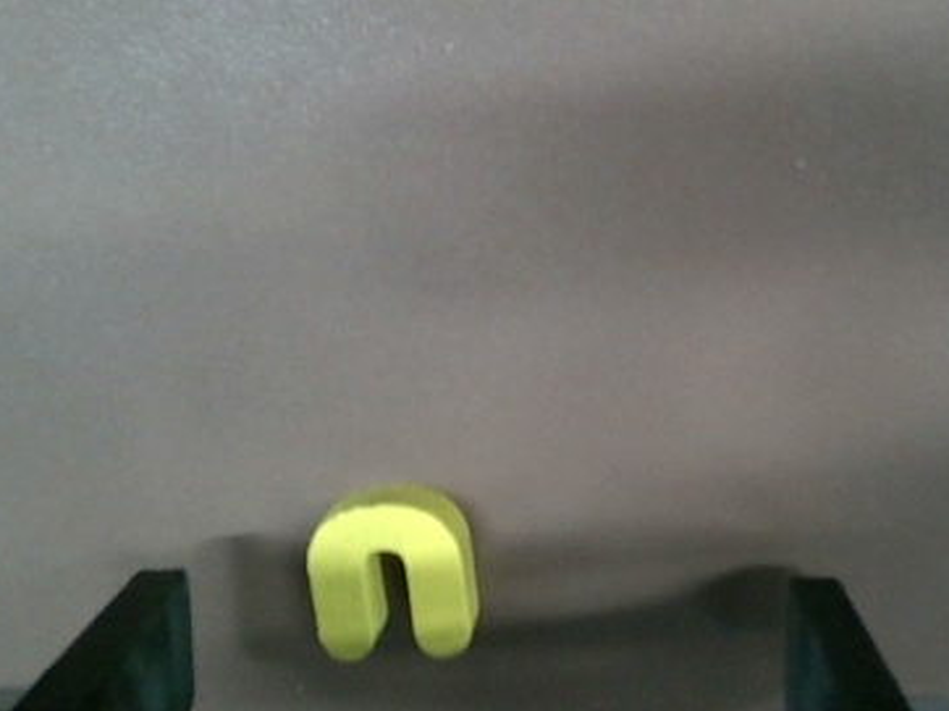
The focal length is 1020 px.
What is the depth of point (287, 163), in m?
0.147
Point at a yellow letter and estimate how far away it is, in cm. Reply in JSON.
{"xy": [415, 523], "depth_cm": 14.6}
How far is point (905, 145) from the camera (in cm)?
13.9
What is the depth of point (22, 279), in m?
0.153
